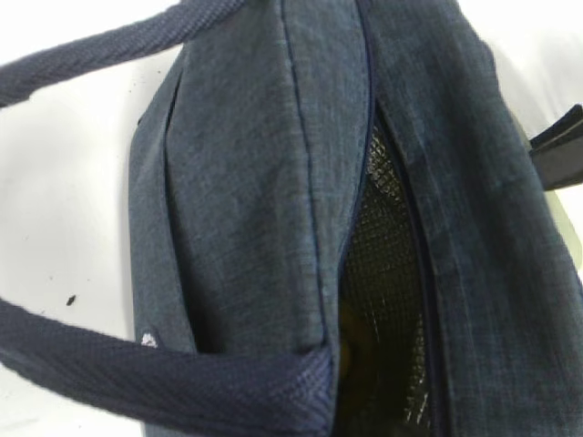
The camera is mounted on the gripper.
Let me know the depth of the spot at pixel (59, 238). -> Around 25.6 cm.
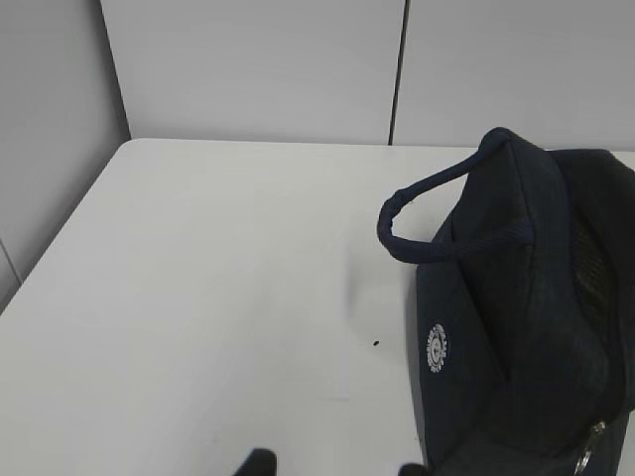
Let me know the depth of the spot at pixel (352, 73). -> Around 64.0 cm.
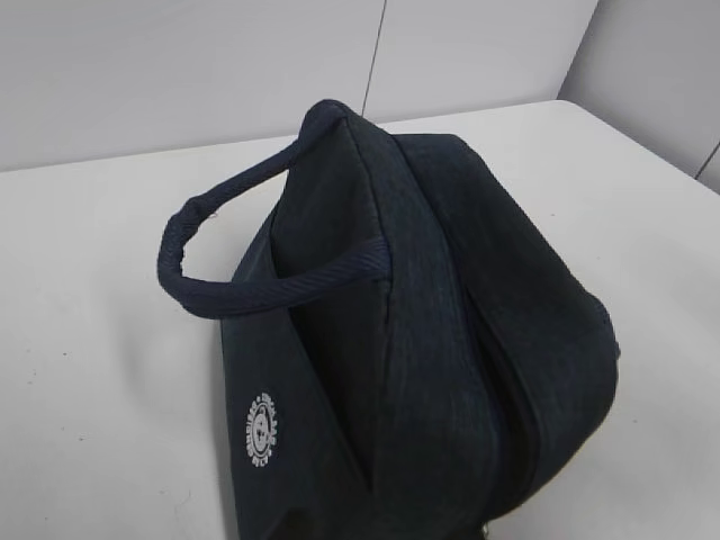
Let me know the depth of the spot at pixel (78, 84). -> Around 44.7 cm.
